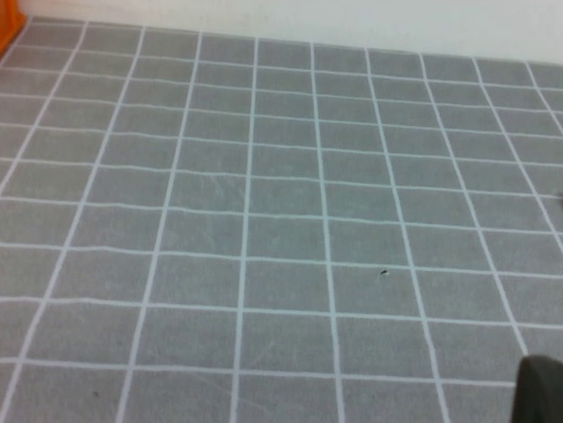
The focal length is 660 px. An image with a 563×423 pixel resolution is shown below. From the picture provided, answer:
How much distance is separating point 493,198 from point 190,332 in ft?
0.73

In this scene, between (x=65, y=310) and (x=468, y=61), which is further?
(x=468, y=61)

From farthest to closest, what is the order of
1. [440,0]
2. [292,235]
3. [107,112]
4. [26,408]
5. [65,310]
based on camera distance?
1. [440,0]
2. [107,112]
3. [292,235]
4. [65,310]
5. [26,408]

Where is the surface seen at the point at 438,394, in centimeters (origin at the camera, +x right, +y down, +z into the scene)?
(7.5, 8.7, 31.1)

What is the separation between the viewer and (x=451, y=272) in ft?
1.23

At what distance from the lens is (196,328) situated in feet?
1.07

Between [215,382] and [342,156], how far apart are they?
200 millimetres

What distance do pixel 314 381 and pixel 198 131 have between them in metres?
0.21

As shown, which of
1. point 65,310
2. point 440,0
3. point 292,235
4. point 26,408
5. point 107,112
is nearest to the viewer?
point 26,408

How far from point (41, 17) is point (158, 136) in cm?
18.8

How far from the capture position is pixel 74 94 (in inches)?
18.67

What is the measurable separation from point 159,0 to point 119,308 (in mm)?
317

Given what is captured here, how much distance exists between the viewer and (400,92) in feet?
1.72

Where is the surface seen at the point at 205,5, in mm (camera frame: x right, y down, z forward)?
(-63, -171, 560)

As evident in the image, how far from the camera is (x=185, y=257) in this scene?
0.36 metres

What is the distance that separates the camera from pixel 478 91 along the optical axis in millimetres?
538

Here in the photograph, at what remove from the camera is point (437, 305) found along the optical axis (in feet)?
1.16

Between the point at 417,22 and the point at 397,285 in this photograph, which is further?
the point at 417,22

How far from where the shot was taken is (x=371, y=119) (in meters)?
0.49

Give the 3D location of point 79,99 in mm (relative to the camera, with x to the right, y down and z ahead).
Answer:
(-140, -78, 469)

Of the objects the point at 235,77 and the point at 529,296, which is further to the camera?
the point at 235,77

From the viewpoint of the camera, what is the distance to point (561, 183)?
45.2 cm

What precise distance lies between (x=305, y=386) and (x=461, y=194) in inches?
7.41
